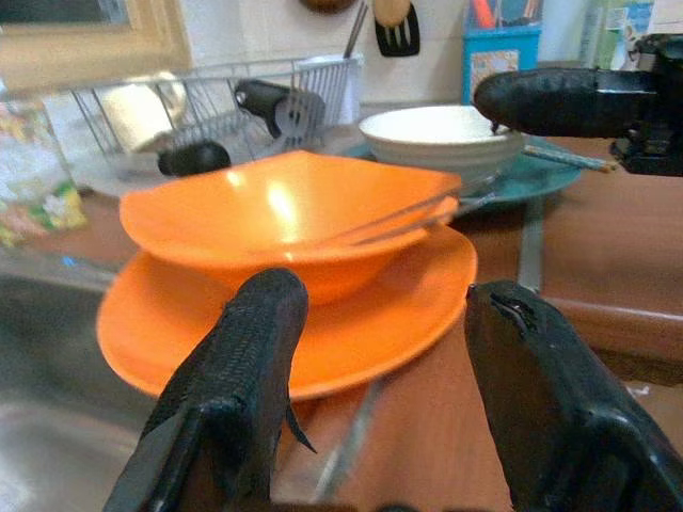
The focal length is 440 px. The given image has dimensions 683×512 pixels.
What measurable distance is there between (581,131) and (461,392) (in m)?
0.135

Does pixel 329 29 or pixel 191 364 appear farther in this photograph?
pixel 329 29

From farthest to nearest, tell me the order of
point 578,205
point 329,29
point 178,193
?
point 329,29 > point 578,205 > point 178,193

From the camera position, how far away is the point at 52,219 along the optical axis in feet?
1.320

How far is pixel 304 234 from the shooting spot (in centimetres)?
32.0

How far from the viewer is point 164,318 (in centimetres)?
23.1

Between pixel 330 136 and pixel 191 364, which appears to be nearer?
pixel 191 364

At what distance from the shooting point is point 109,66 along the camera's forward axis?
23.11 inches

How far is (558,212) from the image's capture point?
1.206ft

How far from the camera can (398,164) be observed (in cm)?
36.8

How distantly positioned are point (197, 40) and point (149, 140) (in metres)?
0.318

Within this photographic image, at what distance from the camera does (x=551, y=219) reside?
1.175ft

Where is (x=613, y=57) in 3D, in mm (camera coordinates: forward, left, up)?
(557, -347, 258)

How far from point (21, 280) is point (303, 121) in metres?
0.363

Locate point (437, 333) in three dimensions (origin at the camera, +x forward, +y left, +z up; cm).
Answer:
(20.3, -4.3, -3.6)

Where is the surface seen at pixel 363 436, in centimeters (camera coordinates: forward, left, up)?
(18.4, -0.8, -7.7)

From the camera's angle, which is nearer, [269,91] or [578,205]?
[578,205]

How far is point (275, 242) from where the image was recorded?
0.313 m

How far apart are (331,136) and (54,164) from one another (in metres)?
0.356

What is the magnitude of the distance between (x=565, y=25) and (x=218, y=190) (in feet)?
1.915

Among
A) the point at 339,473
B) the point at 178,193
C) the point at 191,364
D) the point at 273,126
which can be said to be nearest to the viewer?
the point at 191,364

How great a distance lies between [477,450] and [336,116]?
1.834 feet

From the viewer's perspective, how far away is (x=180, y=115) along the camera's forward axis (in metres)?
0.517
